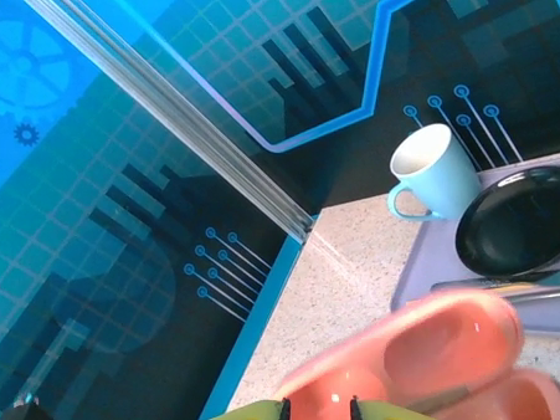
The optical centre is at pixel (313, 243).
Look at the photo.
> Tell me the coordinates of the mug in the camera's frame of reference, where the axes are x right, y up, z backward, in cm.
(13.6, 7.4, -56.4)
